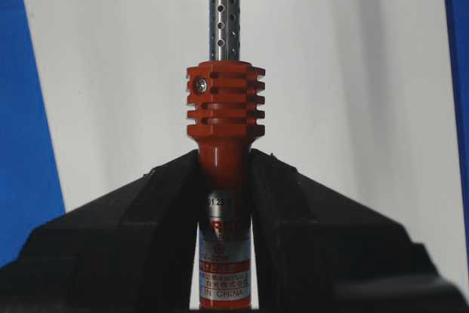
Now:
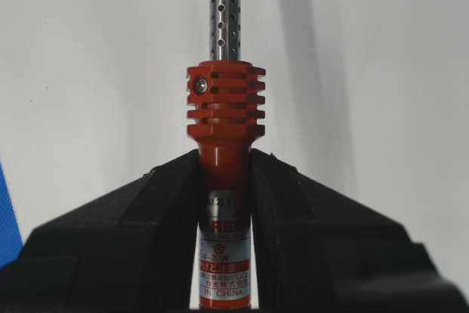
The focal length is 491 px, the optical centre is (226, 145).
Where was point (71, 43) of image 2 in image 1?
[114, 49]
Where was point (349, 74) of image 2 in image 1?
[329, 69]
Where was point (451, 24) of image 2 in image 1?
[405, 29]
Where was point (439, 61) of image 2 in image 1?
[399, 57]
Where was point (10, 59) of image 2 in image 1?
[67, 62]
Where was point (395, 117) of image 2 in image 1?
[368, 103]
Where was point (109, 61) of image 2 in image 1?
[143, 62]
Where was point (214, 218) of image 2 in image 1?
moved
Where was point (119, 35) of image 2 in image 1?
[151, 42]
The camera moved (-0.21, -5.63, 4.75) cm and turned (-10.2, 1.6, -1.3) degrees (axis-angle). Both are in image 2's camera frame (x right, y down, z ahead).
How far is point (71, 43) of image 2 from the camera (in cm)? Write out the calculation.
Same point in image 1: (114, 49)
Lens distortion: small
Corrected for the turn = (114, 49) rotated by (10.2, -1.6, 1.3) degrees = (96, -50)
Disparity in y = -50 - 43 = -93 px
Pixels from centre = -50 - 145 = -195 px
Depth = (focal length * move down - pixels from centre * move ahead) / disparity = (491 * (-5.63) - (-195) * 4.75) / (-93) = (-2764.33 - (-926.25)) / (-93) = -1838.08 / (-93) = 19.8 cm
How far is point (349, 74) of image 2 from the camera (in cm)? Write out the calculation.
Same point in image 1: (329, 69)
Lens distortion: small
Corrected for the turn = (329, 69) rotated by (10.2, -1.6, 1.3) degrees = (322, -21)
Disparity in y = -21 - 74 = -95 px
Pixels from centre = -21 - 145 = -166 px
Depth = (focal length * move down - pixels from centre * move ahead) / disparity = (491 * (-5.63) - (-166) * 4.75) / (-95) = (-2764.33 - (-788.5)) / (-95) = -1975.83 / (-95) = 20.8 cm
